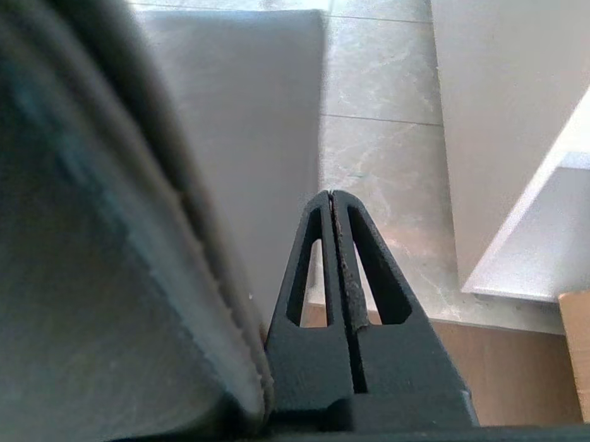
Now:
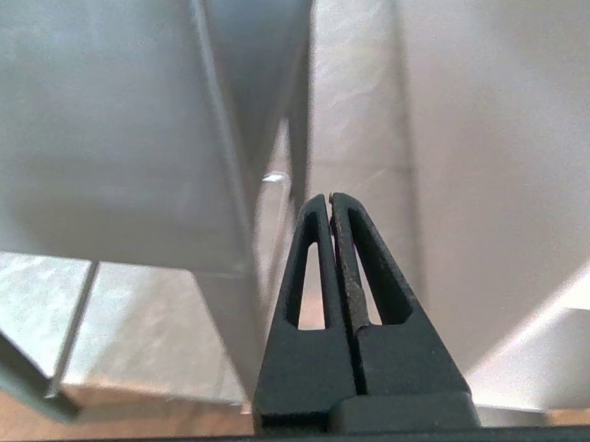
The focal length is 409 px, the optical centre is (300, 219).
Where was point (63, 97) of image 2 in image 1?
out of view
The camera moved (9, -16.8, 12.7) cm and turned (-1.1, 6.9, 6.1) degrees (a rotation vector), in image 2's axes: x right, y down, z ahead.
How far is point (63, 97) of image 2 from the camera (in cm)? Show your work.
Same point in image 1: out of view, so can't triangulate
Depth by eye ~ 16.1 cm
